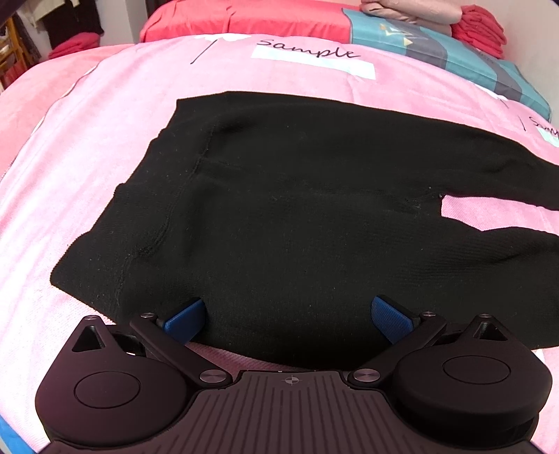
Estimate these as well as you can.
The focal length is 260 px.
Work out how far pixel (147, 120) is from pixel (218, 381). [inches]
~11.3in
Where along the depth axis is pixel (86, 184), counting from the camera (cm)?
I'd say 19.3cm.
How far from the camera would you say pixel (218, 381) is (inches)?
I'd estimate 2.4in.
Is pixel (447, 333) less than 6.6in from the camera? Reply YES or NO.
YES
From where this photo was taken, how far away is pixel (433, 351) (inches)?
Estimated at 2.6in.
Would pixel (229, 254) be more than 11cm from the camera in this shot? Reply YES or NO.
YES
